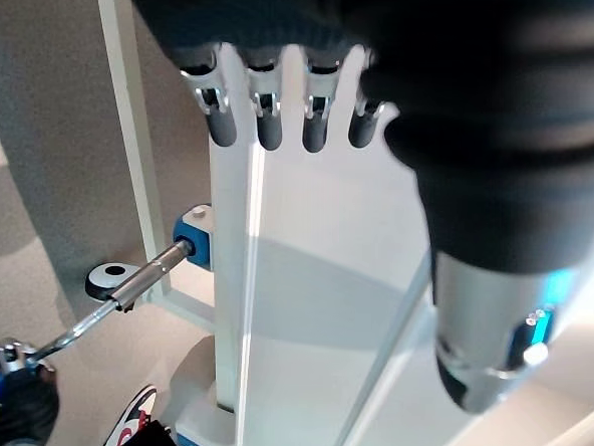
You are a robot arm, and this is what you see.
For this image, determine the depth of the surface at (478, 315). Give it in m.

~0.066m

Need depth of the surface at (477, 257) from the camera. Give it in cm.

~6.0cm

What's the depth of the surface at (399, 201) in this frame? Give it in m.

~0.166m

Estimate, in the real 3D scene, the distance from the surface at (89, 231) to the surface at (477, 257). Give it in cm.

~68.0cm

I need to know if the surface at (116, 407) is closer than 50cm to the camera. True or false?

false

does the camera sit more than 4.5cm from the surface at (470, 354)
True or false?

true

